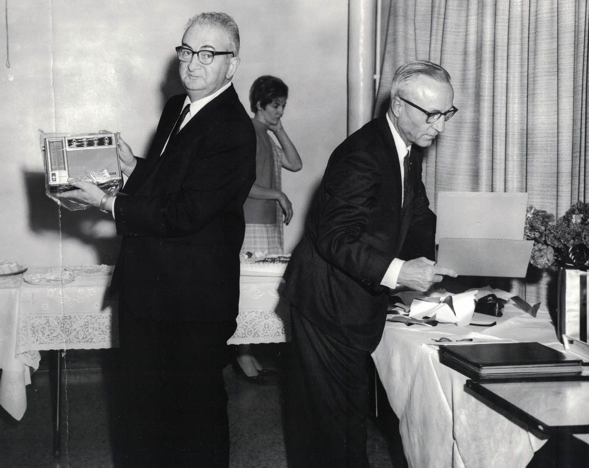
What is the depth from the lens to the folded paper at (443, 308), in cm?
188.7
